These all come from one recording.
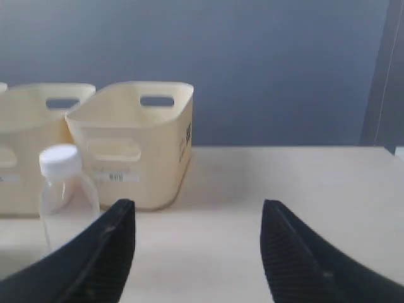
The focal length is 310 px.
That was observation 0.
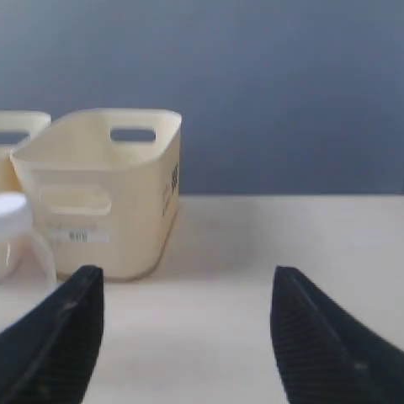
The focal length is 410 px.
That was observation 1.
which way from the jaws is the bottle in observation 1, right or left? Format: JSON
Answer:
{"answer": "left"}
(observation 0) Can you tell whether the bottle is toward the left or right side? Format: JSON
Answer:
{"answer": "left"}
